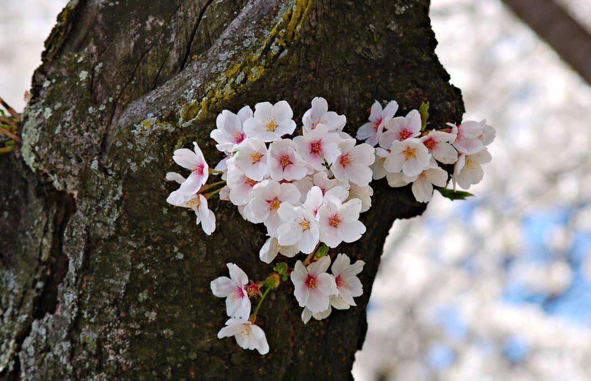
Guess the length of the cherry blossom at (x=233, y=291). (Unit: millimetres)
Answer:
35 mm
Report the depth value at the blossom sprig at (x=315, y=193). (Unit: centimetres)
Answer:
43.4 cm
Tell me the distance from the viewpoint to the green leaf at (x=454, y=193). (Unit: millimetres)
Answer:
523 mm
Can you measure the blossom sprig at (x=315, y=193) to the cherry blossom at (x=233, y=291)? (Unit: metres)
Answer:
0.091 m
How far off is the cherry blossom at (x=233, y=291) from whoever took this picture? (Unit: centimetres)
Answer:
47.8 cm
